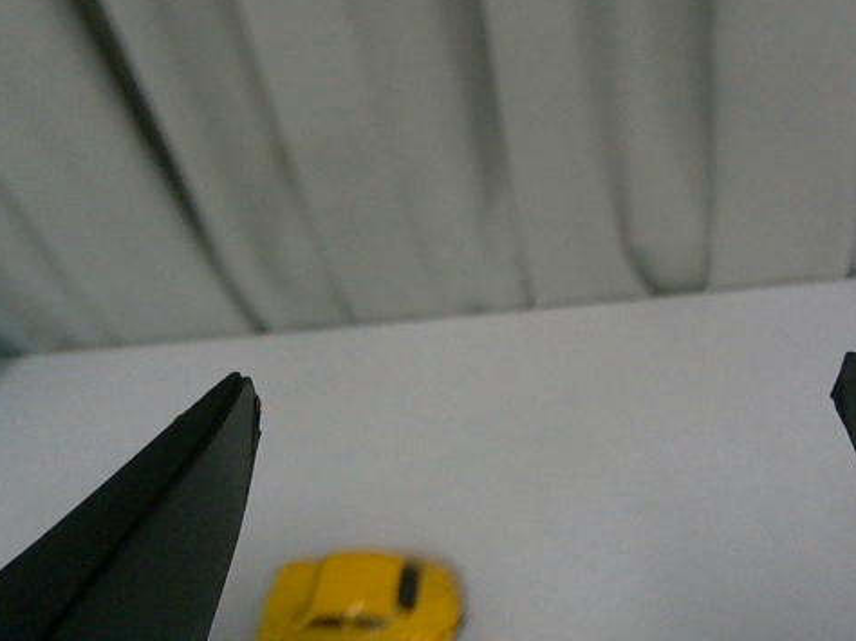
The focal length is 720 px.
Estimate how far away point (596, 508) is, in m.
0.397
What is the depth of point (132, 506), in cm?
7.3
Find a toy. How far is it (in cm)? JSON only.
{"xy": [363, 600], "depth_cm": 34.4}
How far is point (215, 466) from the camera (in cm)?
8.6
